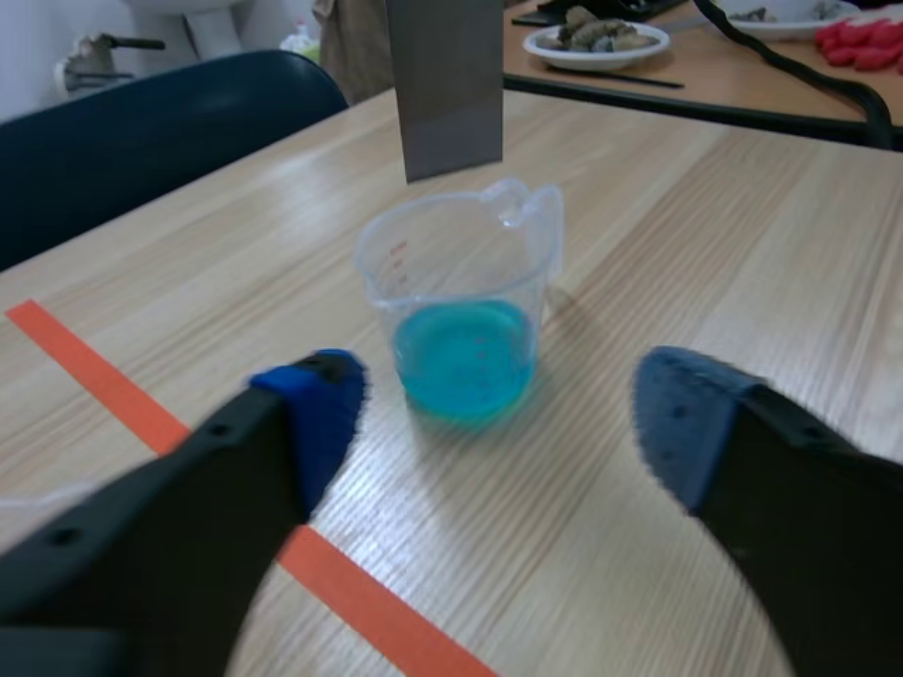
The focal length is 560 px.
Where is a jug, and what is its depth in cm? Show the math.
Pixel: (459, 267)
Edges: (450, 194), (498, 409)
Size in pixels = sqrt((498 - 450)^2 + (409 - 194)^2) = 220 px
True size ≈ 11.5 cm
Depth = focal length * true size / size in pixels = 560 * 11.5 / 220 = 29.3 cm
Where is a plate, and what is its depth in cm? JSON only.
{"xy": [562, 59], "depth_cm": 65.8}
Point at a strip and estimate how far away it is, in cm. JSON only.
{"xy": [400, 633], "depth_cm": 21.2}
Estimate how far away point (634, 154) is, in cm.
50.1
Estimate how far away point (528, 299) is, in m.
0.250
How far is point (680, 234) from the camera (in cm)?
39.9
